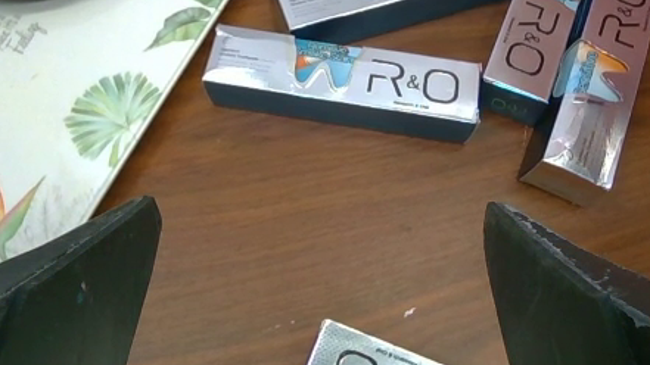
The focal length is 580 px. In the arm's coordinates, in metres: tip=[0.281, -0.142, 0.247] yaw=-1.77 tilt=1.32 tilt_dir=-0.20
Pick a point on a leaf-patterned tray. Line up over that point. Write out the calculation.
Leaf-patterned tray: at (12, 108)
Spot straight below the gripper: (329, 323)
Offset right in the image: about -0.228 m
Offset up in the image: about 0.148 m
Image right, in the arm's axes = (cos(yaw), sin(yaw)) = (cos(-1.77), sin(-1.77)) = (-0.198, -0.980)
Image up, in the arm's axes = (-sin(yaw), cos(yaw)) = (0.980, -0.198)
Move = offset right * image right + offset up * image up = -0.228 * (-0.198, -0.980) + 0.148 * (0.980, -0.198) = (0.190, 0.194) m
Target = tip + move = (0.281, -0.142) + (0.190, 0.194) = (0.471, 0.052) m
Distance to move = sqrt(0.190^2 + 0.194^2) = 0.272 m
Lined up before moving (within 0.02 m)? 0.272 >= 0.02, so no
